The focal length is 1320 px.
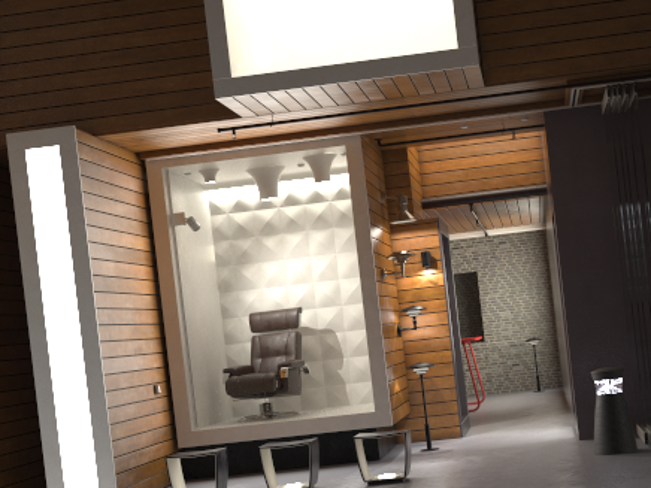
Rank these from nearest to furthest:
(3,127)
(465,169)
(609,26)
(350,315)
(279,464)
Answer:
(609,26) < (3,127) < (279,464) < (350,315) < (465,169)

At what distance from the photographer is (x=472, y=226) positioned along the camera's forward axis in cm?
1840

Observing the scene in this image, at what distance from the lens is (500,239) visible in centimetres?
2144

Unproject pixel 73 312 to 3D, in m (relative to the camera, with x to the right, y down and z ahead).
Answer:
(-2.00, 0.56, 10.72)

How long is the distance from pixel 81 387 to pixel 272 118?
106 inches

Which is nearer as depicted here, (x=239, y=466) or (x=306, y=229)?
(x=239, y=466)

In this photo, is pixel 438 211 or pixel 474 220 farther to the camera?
pixel 474 220

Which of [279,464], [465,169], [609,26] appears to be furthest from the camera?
[465,169]

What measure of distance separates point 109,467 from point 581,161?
4.98 metres

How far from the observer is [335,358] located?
544 inches

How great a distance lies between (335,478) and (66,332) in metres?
2.51

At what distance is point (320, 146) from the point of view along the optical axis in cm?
1226

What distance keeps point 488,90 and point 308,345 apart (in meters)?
4.02

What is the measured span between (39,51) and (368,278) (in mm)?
3422

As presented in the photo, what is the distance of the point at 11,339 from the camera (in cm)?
1198

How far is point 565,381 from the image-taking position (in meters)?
17.1

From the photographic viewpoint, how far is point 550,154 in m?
12.1

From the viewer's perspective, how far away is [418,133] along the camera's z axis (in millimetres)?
12932

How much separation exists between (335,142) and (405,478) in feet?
11.4

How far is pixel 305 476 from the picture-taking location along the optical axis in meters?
11.5

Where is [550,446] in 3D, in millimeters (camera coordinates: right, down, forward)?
(1998, 1804, 11574)

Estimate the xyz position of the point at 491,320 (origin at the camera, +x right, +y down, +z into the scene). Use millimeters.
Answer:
(2710, 1236, 21388)

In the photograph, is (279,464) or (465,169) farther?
(465,169)
